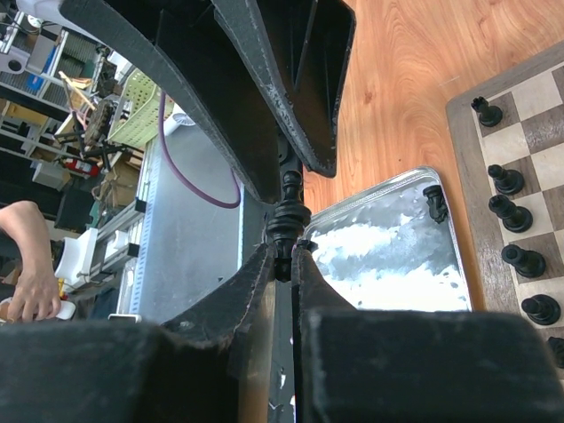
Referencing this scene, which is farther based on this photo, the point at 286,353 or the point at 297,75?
the point at 286,353

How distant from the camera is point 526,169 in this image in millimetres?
273

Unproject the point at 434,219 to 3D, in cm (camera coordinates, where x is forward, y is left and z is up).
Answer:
(33.8, -13.8, -0.7)

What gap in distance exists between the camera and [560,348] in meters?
0.218

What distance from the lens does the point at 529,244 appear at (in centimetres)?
25.8

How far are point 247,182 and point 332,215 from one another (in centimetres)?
28.0

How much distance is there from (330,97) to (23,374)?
0.511 ft

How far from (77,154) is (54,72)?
0.874m

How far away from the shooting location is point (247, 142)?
0.174m

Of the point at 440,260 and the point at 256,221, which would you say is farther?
the point at 256,221

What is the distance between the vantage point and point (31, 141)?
4.322m

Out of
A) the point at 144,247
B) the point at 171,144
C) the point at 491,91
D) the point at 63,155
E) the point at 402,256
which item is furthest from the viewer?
the point at 63,155

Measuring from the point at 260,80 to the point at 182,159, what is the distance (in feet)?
2.393

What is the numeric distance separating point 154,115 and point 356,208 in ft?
2.277

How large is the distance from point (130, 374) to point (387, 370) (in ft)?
0.077

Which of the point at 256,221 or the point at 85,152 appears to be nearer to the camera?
the point at 256,221

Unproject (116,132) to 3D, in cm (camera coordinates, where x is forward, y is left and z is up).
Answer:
(101.4, 43.0, 20.6)

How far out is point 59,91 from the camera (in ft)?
13.671

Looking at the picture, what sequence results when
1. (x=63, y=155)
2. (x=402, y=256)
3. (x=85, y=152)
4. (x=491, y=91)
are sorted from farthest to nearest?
1. (x=63, y=155)
2. (x=85, y=152)
3. (x=402, y=256)
4. (x=491, y=91)

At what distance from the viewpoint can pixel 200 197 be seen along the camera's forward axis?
28.31 inches

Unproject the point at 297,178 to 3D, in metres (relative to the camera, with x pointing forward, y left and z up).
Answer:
(0.156, -0.006, 0.014)

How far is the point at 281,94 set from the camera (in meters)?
0.144

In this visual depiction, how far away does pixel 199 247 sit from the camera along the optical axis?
66.5 cm
